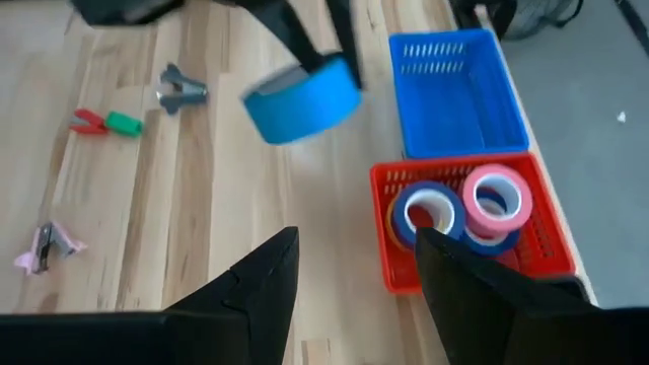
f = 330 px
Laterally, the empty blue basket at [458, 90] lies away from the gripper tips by 14 cm to the right.
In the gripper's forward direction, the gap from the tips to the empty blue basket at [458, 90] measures 31 cm.
